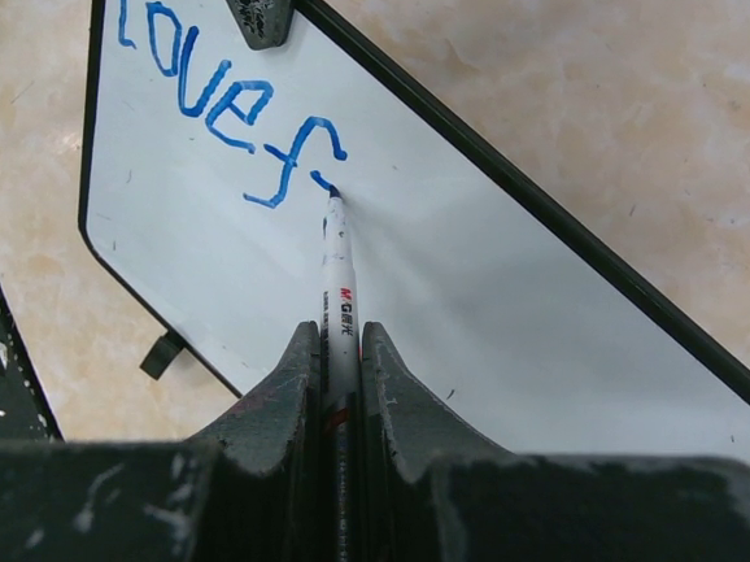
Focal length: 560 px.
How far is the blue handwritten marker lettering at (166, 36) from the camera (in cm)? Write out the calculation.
Actual span ≈ 2.4 cm
Endpoints: (162, 3), (171, 75)
Span in the image = √((171 − 162)² + (75 − 3)²) = 73 px
Distance = focal length × actual span ÷ span in the image = 560 × 2.4 ÷ 73 = 18.4 cm
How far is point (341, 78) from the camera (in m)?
0.160
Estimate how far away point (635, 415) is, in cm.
16.5
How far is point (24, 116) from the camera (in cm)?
33.7
